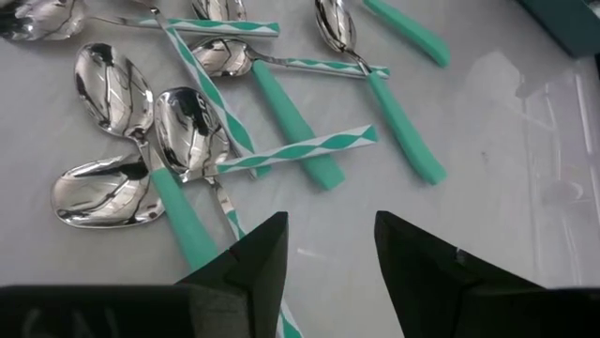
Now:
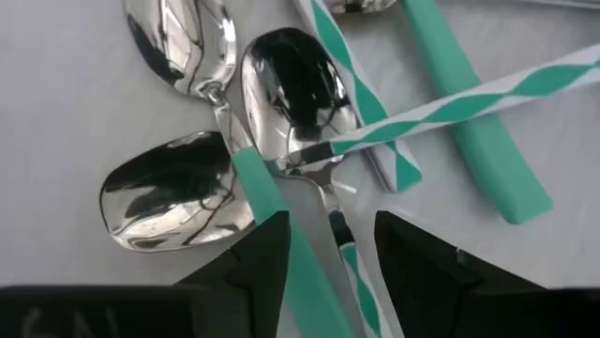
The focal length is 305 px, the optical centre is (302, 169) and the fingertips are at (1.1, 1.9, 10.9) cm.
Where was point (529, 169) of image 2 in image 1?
[331, 163]
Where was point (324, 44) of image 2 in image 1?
[208, 96]
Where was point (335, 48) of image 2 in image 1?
[214, 99]
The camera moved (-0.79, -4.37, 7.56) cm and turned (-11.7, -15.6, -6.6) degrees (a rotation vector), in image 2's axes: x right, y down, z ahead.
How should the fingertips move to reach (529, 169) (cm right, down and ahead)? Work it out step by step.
Match in image 1: (331, 163)
Lens distortion: small
Without the rotation = (331, 163) rotated by (11.7, 15.6, 6.6) degrees = (426, 106)
Parallax in x = 426 - 529 = -103 px
Pixels from centre = 426 - 302 = 124 px
Depth = (focal length * move right - pixels from centre * move ahead) / parallax = (305 * (-0.79) - 124 * 7.56) / (-103) = (-240.95 - 937.44) / (-103) = -1178.39 / (-103) = 11.4 cm
Right of the camera = (x - centre x) * depth / focal length = (529 - 302) * 11.4 / 305 = 8.5 cm
Down from the camera = (y - centre y) * depth / focal length = (169 - 169) * 11.4 / 305 = 0.0 cm
Offset = (right, down, depth) - fingertips = (8.5, 0.0, 11.4) - (1.1, 1.9, 10.9) = (7.4, -1.9, 0.5) cm
If I closed now, would that point be between the fingertips? no
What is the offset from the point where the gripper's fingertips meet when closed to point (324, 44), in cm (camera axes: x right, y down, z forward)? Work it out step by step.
Match in image 1: (208, 96)
Lens distortion: small
Without the rotation = (208, 96) rotated by (11.7, 15.6, 6.6) degrees = (303, 24)
Parallax in x = 303 - 324 = -21 px
Pixels from centre = 303 - 302 = 1 px
Depth = (focal length * move right - pixels from centre * move ahead) / parallax = (305 * (-0.79) - 1 * 7.56) / (-21) = (-240.95 - 7.56) / (-21) = -248.51 / (-21) = 11.8 cm
Right of the camera = (x - centre x) * depth / focal length = (324 - 302) * 11.8 / 305 = 0.9 cm
Down from the camera = (y - centre y) * depth / focal length = (44 - 169) * 11.8 / 305 = -4.8 cm
Offset = (right, down, depth) - fingertips = (0.9, -4.8, 11.8) - (1.1, 1.9, 10.9) = (-0.2, -6.7, 0.9) cm
If I closed now, would that point be between the fingertips? no
